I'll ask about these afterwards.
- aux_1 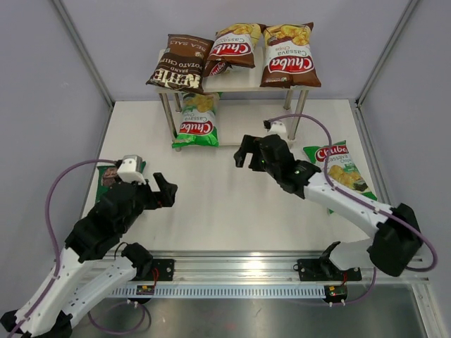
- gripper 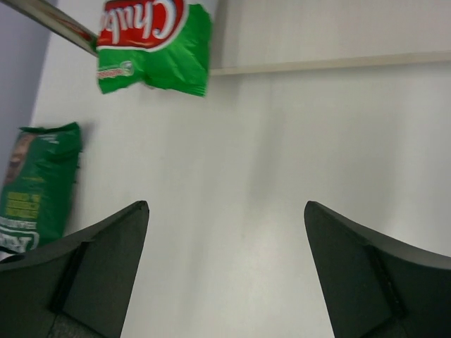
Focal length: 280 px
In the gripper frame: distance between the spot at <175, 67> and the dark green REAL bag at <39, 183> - 326 millimeters
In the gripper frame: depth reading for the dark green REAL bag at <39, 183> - 444 millimeters
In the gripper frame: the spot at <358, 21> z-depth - 254 millimeters
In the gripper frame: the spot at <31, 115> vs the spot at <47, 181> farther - The spot at <31, 115>
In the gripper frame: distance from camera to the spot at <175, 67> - 284 millimeters
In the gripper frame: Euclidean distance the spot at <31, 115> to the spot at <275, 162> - 599 millimeters
